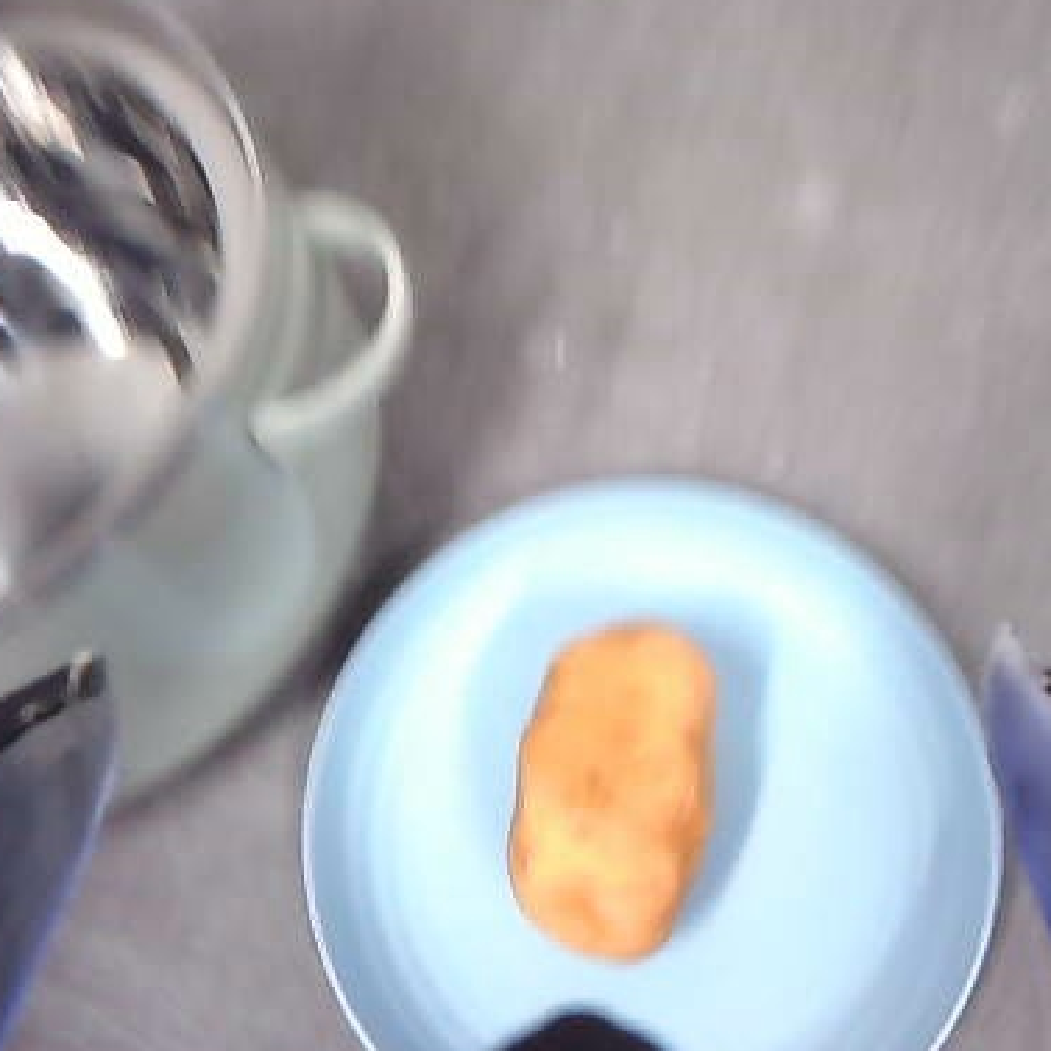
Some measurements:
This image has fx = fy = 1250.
Would a finger opening of 10 cm be too small for the potato at (614, 751)? Return a boolean.
Answer:
False
Horizontal direction for moving the plate at (812, 974) to the potato at (614, 751)? (left/right)
Answer:
left
With respect to the picture, does the potato at (614, 751) head down or up to reach the plate at (812, 974)?
Answer:
down
